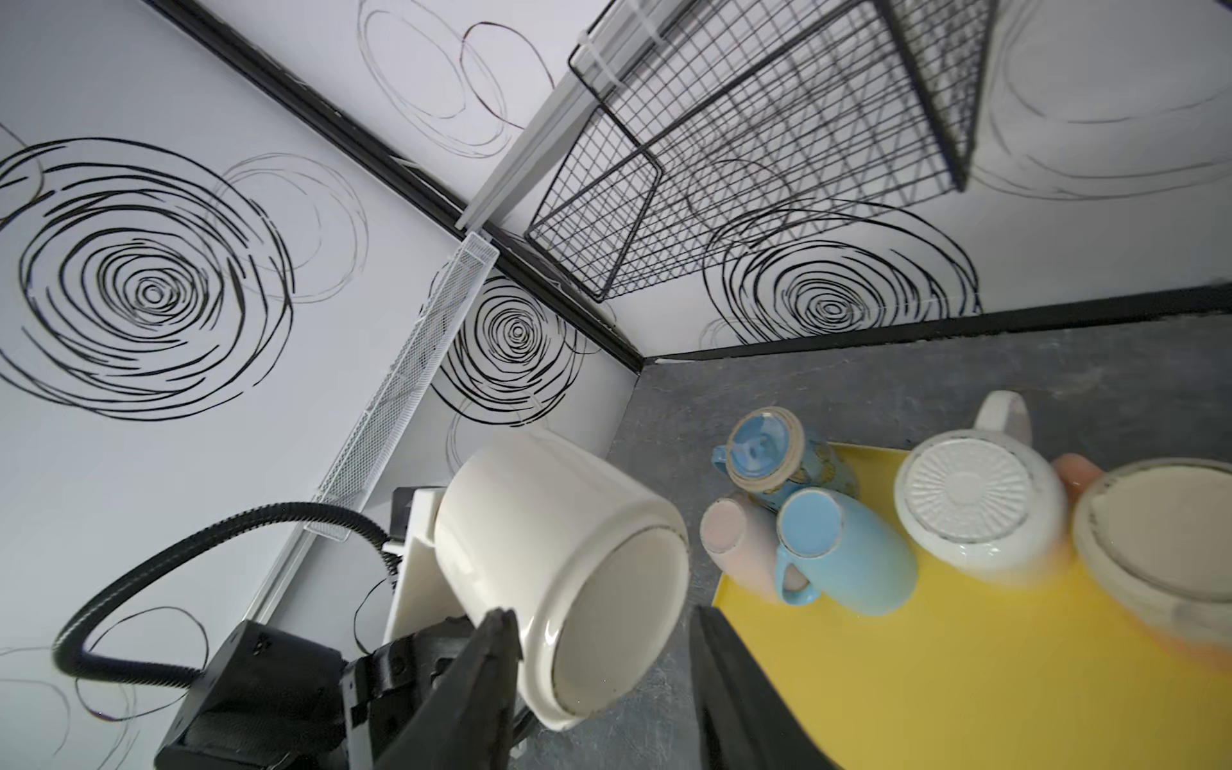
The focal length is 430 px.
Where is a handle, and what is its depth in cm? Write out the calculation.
Pixel: (1003, 415)
Edge pixels: (981, 405), (1029, 421)
Apparent span = √((1029 − 981)² + (421 − 405)²) = 51 px
Physical span ≈ 3.8 cm
Distance = focal length × physical span ÷ apparent span = 430 × 3.8 ÷ 51 = 32.0 cm
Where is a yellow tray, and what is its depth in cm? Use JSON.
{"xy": [994, 677], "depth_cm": 30.8}
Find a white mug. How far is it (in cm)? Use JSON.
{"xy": [562, 543], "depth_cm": 14.2}
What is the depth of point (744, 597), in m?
0.480
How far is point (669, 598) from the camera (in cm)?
17.0
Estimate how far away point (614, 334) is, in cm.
89.7
